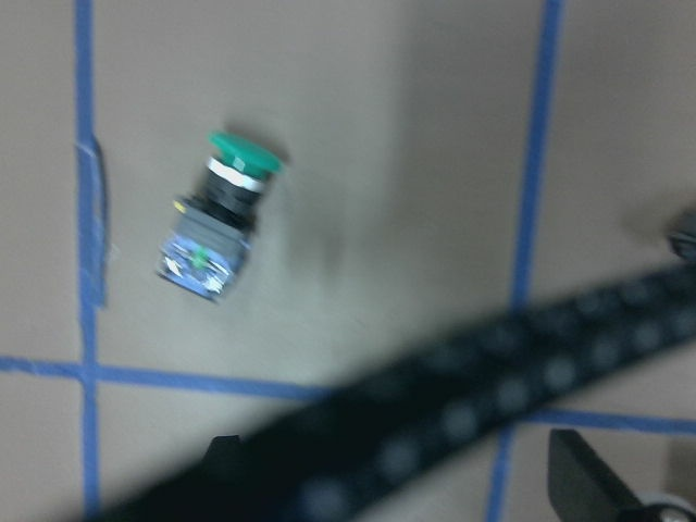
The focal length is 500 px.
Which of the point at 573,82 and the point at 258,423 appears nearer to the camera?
the point at 573,82

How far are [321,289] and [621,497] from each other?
192 millimetres

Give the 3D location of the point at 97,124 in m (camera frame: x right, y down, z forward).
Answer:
(-0.135, -0.074, 0.268)

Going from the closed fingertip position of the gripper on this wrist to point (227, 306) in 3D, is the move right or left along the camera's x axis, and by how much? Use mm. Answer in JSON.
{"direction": "left", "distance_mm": 82}

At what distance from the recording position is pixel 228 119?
26.7cm

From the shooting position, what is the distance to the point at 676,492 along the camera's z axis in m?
0.298

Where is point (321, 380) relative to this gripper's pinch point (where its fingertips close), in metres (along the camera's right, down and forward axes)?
(-0.030, 0.010, 0.131)

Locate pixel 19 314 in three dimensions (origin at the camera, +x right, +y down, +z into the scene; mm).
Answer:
(-189, 30, 287)

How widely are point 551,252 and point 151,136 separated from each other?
225mm

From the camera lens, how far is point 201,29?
260 millimetres

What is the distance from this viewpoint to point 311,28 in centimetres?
25.9

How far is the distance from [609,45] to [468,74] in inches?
2.88

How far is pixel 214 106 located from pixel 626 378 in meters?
0.275

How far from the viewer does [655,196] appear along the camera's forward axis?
270 mm

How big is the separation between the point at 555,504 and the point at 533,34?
22.1 cm

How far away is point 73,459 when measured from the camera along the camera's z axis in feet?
0.993

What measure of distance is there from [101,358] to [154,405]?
4.1 cm

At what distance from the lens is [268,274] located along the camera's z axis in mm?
281

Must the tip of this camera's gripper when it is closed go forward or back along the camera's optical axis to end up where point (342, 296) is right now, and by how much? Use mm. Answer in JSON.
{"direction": "forward", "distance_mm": 122}

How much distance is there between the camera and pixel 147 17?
0.850ft

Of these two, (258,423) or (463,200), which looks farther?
(258,423)

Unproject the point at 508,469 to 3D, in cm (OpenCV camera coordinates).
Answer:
(9.3, 12.2, 29.9)

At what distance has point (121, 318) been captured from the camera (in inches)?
11.29

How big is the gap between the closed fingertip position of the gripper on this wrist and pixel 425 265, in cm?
13.4

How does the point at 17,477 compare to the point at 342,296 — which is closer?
the point at 342,296
